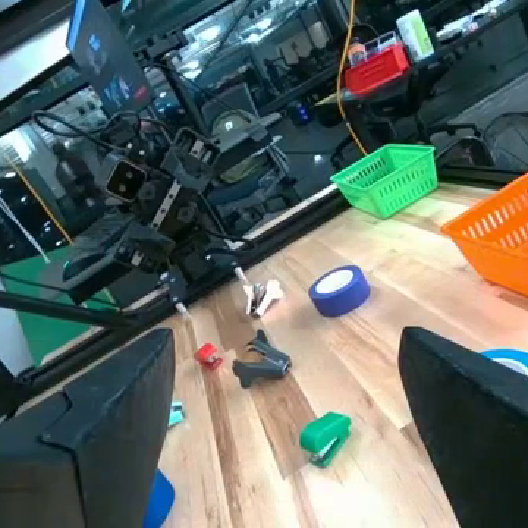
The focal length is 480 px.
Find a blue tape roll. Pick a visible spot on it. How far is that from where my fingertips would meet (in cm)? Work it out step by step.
Where the fingertips would meet: at (295, 346), depth ~ 10.9 cm
Blue tape roll: at (339, 292), depth ~ 49.0 cm
Forward = object depth - fingertip depth = 49.0 - 10.9 = 38.1 cm
Right of the fingertips ~ 8.2 cm
Down from the fingertips ~ 1.0 cm
Distance = sqrt(forward**2 + right**2 + down**2) = sqrt(38.1**2 + 8.2**2 + 1.0**2) = 39.0 cm
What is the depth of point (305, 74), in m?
3.322
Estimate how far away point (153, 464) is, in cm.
8.9
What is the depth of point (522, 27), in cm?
434.0
